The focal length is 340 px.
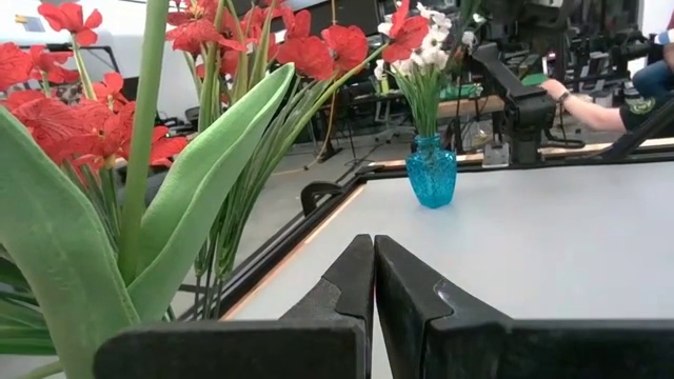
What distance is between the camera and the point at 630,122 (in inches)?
24.67

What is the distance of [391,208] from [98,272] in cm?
58.5

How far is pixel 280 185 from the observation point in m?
4.12

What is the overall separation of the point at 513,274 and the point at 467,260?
58 millimetres

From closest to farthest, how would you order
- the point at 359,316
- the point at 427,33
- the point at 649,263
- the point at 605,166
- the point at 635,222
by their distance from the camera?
the point at 359,316 < the point at 427,33 < the point at 649,263 < the point at 635,222 < the point at 605,166

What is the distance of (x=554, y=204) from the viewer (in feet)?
1.71

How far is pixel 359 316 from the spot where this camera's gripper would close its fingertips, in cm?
5.0

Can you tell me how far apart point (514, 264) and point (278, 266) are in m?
0.32

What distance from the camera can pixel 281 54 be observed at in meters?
0.19

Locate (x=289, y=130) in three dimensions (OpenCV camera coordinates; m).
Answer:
(-0.030, -0.037, 0.202)

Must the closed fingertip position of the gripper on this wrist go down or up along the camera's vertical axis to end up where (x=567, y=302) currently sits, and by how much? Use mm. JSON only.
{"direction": "down", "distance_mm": 88}

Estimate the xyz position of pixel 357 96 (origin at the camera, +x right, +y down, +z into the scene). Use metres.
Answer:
(0.227, -1.294, 4.573)

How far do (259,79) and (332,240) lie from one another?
0.41 m

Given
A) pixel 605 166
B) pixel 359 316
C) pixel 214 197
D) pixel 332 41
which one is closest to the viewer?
pixel 359 316

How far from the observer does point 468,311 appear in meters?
0.06

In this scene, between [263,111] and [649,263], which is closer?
[263,111]

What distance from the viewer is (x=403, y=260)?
8.5 centimetres

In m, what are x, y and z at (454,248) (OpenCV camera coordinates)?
(0.155, 0.077, 0.465)

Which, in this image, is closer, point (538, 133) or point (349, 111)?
point (538, 133)

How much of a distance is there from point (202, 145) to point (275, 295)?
36.8 cm

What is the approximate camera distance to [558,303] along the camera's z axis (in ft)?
1.08

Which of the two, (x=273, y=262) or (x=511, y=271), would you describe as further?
(x=273, y=262)

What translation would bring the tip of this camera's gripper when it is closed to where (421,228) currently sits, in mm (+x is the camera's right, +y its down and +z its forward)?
(118, 38, 429)

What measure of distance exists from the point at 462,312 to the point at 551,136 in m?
0.78

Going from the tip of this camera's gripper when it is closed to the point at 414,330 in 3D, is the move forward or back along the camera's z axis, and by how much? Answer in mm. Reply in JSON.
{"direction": "back", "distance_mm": 44}

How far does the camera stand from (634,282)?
1.101ft

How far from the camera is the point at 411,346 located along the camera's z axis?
6.8 centimetres
